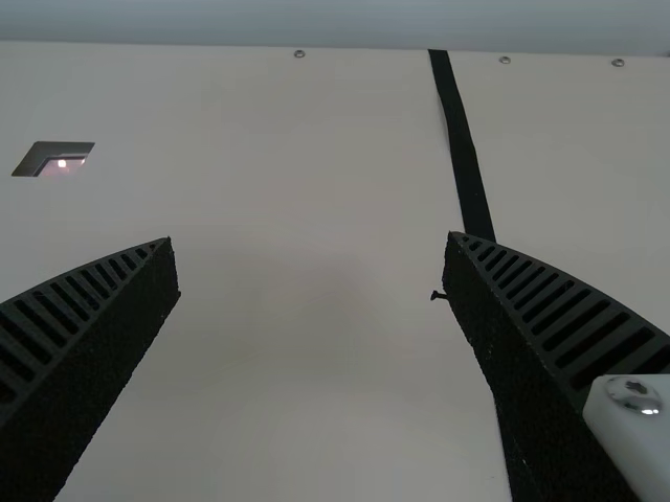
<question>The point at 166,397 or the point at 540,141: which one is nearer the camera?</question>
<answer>point at 166,397</answer>
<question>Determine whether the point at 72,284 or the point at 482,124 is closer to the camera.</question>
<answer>point at 72,284</answer>
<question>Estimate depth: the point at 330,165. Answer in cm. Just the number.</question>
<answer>39.2</answer>
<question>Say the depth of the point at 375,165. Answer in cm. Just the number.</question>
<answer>39.2</answer>
